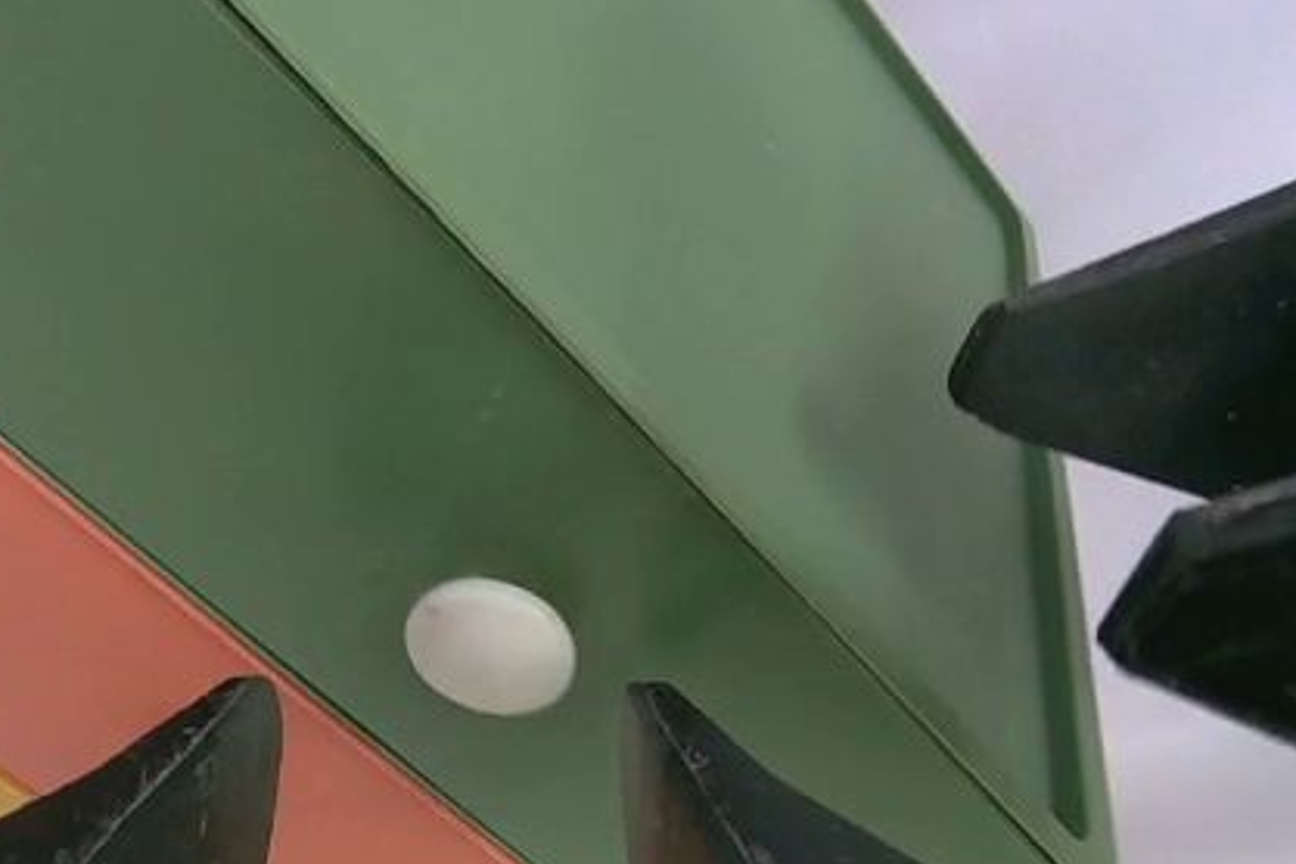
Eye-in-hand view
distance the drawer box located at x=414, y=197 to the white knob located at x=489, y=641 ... 0.06 metres.
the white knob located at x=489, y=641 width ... 0.02 metres.
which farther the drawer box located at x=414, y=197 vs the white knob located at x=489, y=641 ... The white knob.
